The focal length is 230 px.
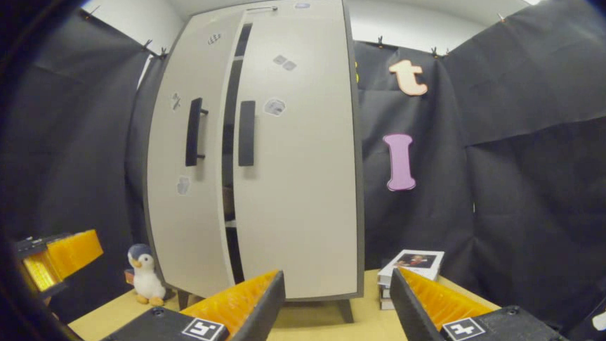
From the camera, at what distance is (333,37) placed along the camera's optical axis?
486mm

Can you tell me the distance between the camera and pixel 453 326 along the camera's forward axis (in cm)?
5.2

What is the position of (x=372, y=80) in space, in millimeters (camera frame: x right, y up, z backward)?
(350, 548, -1061)

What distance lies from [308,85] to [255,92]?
0.117 meters

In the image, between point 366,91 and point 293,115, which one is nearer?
point 293,115

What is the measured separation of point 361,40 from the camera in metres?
1.105

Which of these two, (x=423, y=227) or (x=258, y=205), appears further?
(x=423, y=227)

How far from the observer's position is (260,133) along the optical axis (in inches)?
17.26

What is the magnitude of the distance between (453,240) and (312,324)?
914 millimetres

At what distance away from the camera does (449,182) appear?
952mm

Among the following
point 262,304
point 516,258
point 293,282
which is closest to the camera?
point 262,304

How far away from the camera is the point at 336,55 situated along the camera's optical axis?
48.3 cm

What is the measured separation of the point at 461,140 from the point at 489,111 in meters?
0.248

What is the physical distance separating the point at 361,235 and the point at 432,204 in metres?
0.727

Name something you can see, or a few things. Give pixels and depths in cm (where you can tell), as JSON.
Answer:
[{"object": "shoe cabinet", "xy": [297, 159], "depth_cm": 44.8}, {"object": "toy penguin", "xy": [146, 275]}]

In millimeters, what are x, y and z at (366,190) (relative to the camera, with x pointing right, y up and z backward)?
(291, -104, -990)

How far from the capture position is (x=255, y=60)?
45.1 centimetres

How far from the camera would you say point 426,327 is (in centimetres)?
6.1
